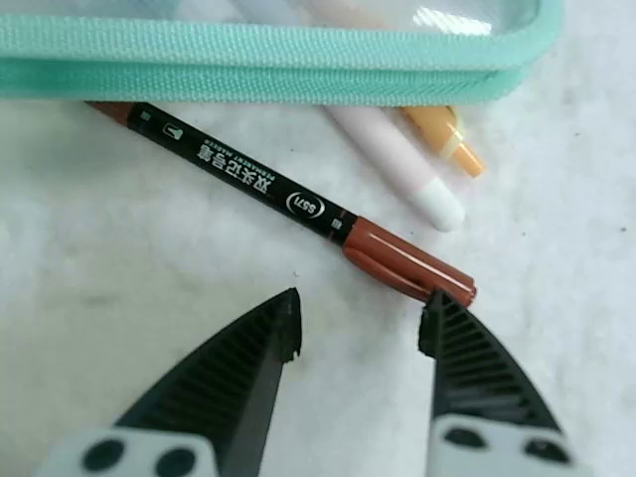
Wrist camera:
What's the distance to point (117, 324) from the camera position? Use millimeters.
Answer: 135 mm
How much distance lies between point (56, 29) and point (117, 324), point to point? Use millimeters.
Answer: 81 mm
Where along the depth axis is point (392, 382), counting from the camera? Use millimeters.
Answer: 134 mm
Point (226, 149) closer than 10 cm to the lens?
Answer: no
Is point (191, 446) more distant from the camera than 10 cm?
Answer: no
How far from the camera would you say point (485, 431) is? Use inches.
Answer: 2.8 in
